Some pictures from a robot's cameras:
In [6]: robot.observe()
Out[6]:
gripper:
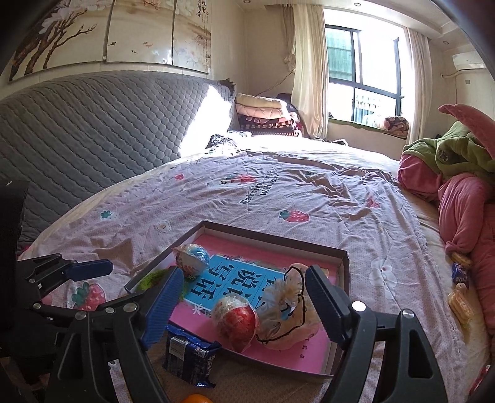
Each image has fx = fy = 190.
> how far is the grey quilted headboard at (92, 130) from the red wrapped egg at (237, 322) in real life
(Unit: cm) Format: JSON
{"answer_cm": 85.6}
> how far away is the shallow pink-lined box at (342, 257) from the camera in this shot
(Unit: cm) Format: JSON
{"answer_cm": 30.1}
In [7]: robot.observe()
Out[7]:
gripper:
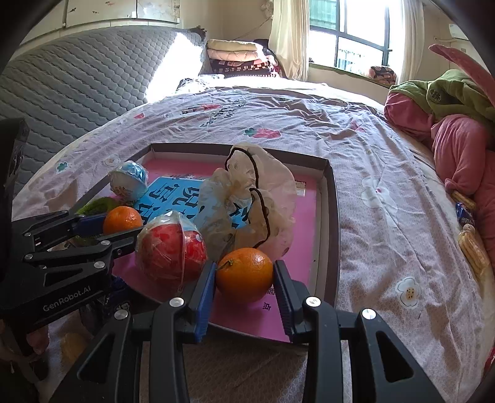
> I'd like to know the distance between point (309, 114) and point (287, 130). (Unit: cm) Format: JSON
{"answer_cm": 15.9}
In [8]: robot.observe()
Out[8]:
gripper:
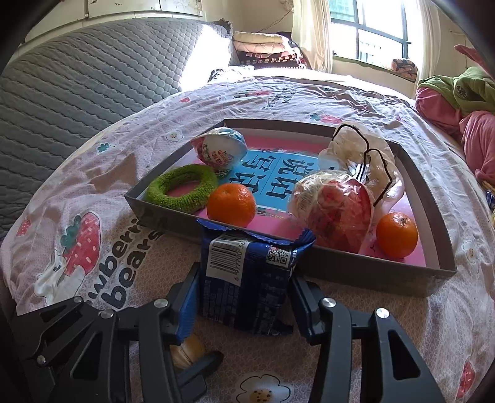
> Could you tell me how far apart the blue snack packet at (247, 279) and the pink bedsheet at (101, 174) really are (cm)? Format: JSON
{"answer_cm": 34.7}
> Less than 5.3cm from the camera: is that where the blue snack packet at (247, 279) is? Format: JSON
{"answer": false}
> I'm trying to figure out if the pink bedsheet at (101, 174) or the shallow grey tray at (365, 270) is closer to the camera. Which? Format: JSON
{"answer": "shallow grey tray"}
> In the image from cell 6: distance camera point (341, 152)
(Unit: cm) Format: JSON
{"answer_cm": 112.5}
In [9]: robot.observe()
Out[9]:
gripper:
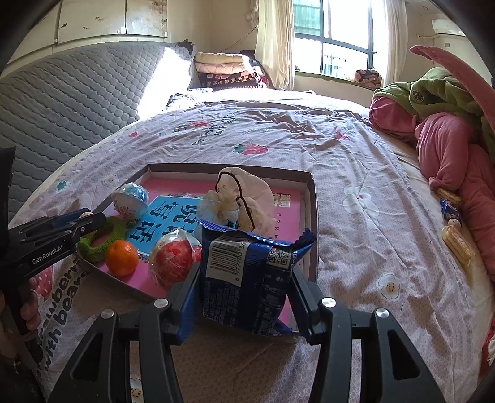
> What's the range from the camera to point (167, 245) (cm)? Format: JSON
{"answer_cm": 14.2}
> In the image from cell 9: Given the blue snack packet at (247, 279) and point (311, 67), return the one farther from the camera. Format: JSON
{"answer": "point (311, 67)"}
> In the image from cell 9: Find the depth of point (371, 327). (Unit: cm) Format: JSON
{"answer_cm": 5.9}
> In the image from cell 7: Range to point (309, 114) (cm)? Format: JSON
{"answer_cm": 46.6}
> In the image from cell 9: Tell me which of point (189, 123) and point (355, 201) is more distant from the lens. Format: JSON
{"answer": "point (189, 123)"}
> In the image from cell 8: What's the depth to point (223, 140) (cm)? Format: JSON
{"answer_cm": 19.0}
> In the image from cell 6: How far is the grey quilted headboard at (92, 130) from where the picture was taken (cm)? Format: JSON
{"answer_cm": 53.2}
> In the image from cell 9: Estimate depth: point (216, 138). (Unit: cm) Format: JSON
{"answer_cm": 45.6}
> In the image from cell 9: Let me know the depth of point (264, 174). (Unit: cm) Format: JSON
{"answer_cm": 28.6}
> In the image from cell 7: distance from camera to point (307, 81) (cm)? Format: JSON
{"answer_cm": 196.7}
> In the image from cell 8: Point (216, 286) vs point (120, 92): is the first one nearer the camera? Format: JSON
{"answer": true}
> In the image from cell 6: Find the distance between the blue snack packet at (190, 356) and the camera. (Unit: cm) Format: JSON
{"answer_cm": 15.0}
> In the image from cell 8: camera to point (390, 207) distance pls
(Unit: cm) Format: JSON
{"answer_cm": 13.1}
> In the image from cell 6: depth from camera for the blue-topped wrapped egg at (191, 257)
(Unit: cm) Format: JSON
{"answer_cm": 27.2}
